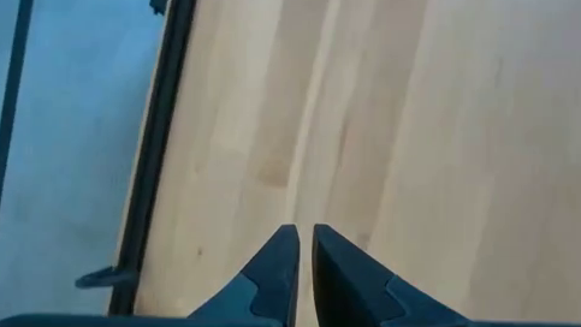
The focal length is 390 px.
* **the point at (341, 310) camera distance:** 0.076 metres
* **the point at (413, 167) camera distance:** 0.377 metres
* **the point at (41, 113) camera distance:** 1.506 metres
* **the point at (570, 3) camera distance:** 0.353 metres
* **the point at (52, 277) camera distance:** 1.467 metres
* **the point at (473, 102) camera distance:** 0.367 metres
